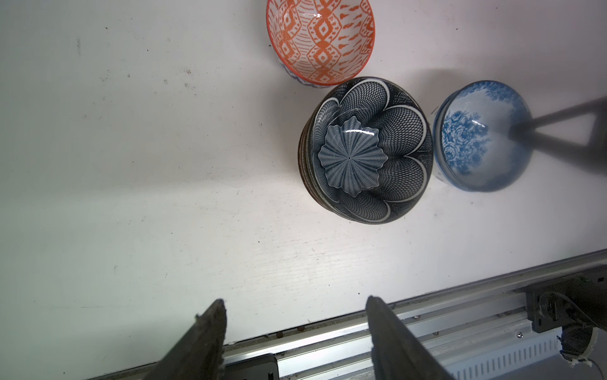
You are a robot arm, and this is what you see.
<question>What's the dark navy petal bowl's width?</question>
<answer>11.5 cm</answer>
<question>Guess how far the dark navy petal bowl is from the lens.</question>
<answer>22.0 cm</answer>
